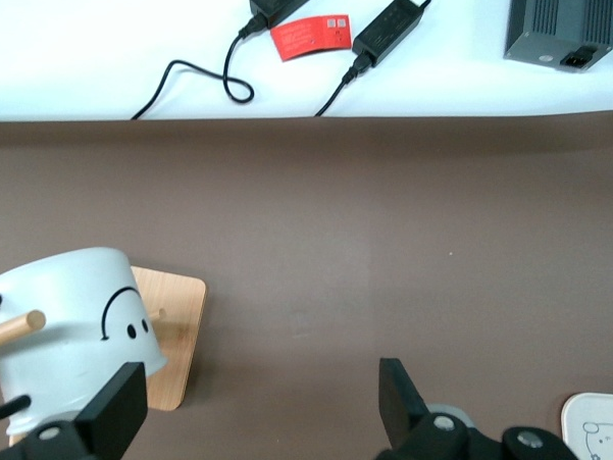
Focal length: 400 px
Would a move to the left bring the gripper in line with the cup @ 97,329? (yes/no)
Yes.
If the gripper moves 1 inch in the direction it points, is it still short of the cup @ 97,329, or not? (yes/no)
Yes.
